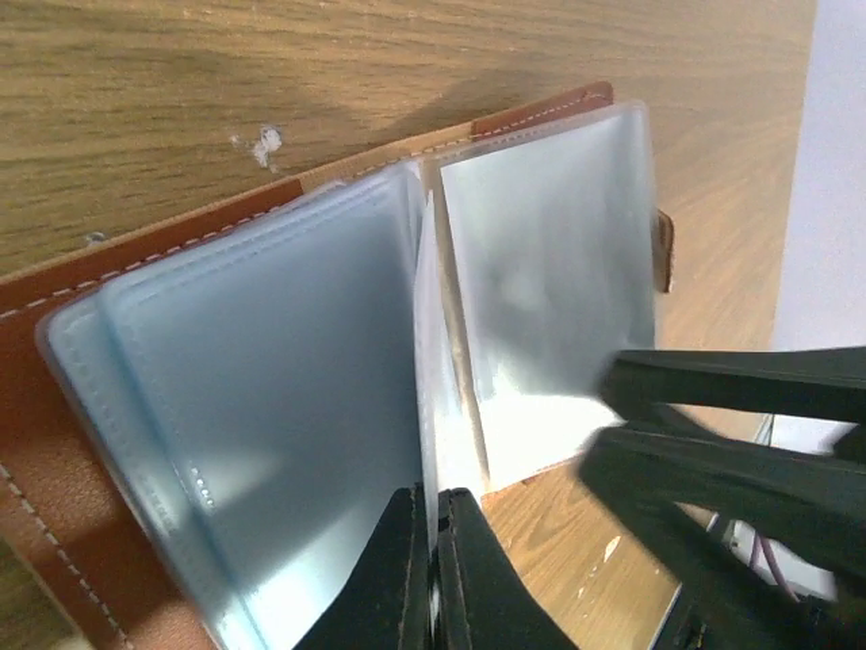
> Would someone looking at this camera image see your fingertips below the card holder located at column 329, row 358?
Yes.
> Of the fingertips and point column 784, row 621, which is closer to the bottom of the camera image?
Point column 784, row 621.
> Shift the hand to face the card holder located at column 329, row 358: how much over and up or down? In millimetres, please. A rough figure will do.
Left by 20 mm, up by 24 mm.
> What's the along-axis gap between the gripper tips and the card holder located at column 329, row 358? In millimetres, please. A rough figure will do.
18 mm.
